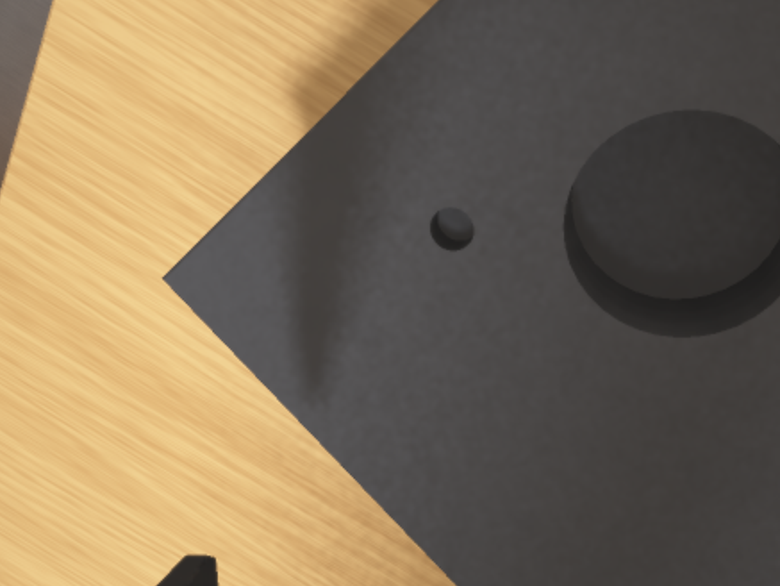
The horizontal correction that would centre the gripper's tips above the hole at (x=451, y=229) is 0.037 m.
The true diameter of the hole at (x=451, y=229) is 0.006 m.
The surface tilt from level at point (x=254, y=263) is 0 deg.
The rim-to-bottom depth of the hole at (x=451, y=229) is 0.004 m.
